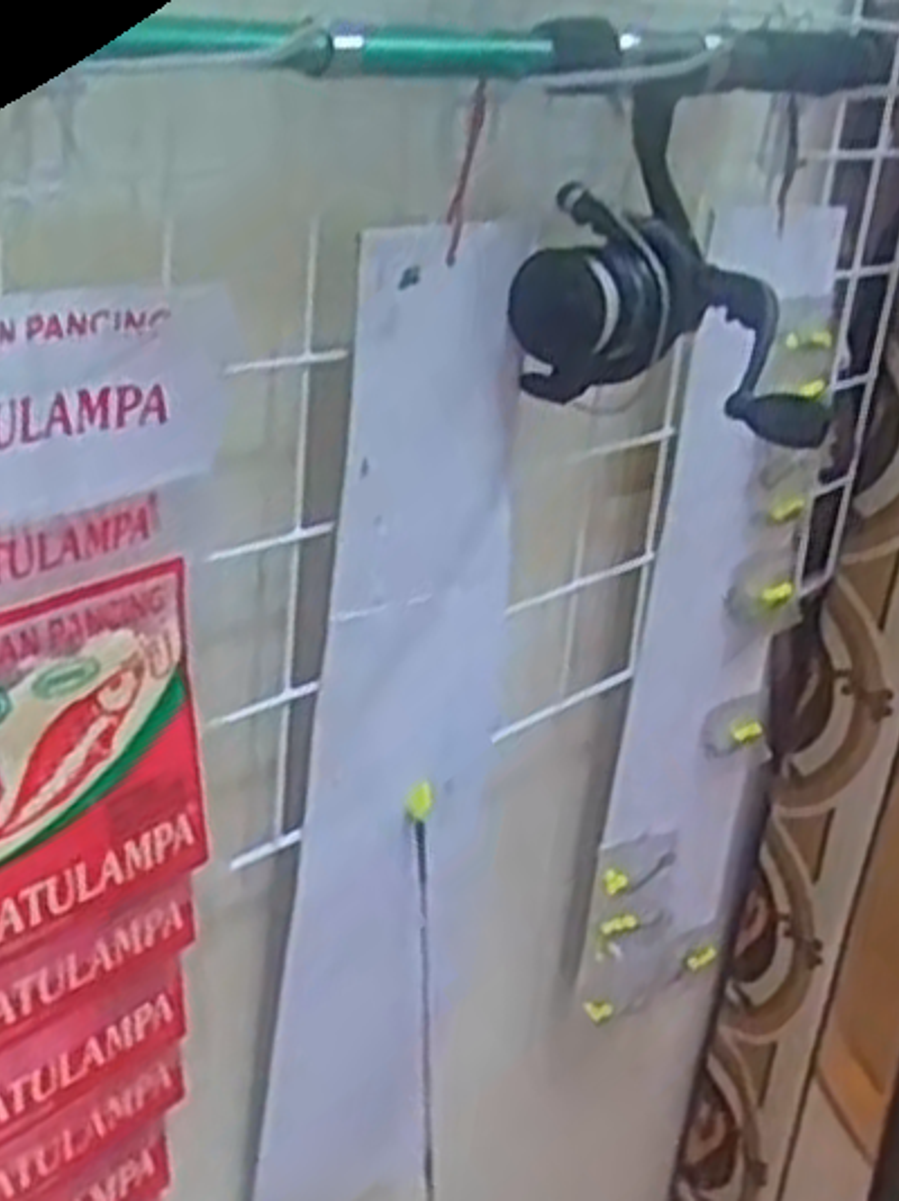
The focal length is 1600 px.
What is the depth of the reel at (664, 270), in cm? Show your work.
Endpoints: (638, 87), (812, 449)
Actual size ~ 14.5 cm
Size in the image = sqrt((812 - 638)**2 + (449 - 87)**2) = 402 px
Distance from the camera = focal length * actual size / size in the image = 1600 * 14.5 / 402 = 57.7 cm
